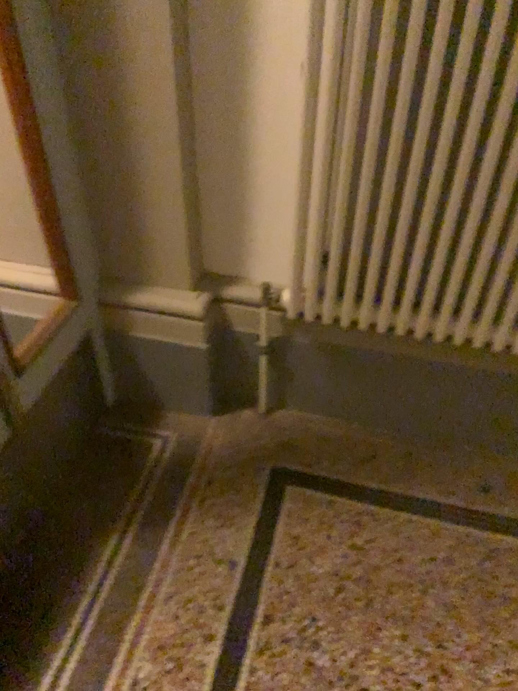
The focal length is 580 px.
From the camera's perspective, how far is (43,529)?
148cm

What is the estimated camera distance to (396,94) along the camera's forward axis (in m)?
1.11

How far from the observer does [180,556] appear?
143cm

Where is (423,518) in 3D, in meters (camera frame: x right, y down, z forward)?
(0.44, 0.48, 1.53)

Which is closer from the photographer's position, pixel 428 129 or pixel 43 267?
pixel 428 129

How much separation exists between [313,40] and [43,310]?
40.6 inches

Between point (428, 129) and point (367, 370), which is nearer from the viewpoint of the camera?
point (428, 129)

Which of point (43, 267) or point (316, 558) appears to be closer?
point (316, 558)

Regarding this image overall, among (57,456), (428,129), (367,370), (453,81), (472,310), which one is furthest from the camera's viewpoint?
(367,370)

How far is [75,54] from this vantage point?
1.22 meters

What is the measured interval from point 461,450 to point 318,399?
0.44m

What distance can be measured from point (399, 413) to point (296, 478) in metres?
0.37

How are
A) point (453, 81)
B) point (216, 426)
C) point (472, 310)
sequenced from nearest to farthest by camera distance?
point (453, 81)
point (472, 310)
point (216, 426)

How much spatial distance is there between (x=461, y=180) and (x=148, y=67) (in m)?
0.69

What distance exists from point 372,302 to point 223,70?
0.64 metres

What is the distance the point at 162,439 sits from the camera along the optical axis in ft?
5.64

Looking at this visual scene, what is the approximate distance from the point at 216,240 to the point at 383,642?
3.45 ft

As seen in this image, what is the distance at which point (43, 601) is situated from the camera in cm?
135

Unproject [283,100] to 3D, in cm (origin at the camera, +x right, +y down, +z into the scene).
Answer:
(6, -52, 127)

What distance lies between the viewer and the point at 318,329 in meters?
1.58

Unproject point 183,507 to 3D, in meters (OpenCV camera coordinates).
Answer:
(-0.20, 0.45, 1.54)

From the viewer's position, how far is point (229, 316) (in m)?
1.65

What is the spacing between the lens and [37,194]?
137cm
